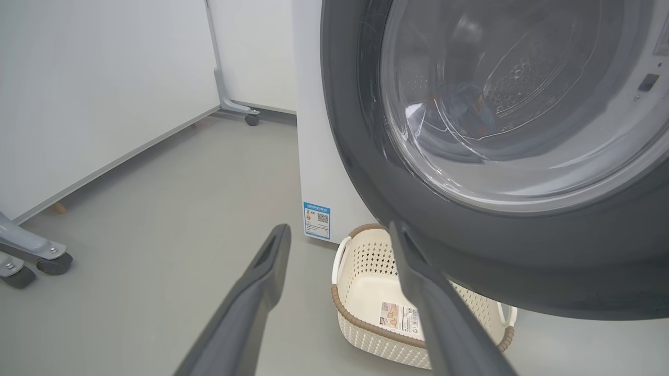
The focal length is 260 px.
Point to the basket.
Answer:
(365, 292)

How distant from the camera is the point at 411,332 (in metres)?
0.496

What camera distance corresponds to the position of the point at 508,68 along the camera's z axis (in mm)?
367

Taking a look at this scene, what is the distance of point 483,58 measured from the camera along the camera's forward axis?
0.372 metres

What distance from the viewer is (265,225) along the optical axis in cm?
63.1

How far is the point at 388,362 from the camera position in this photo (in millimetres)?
472

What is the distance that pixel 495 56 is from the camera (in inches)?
14.41

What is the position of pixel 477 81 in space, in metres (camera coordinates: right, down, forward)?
(0.216, -0.182, 0.387)

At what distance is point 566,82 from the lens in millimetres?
345

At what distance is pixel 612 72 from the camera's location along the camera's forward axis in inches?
12.44
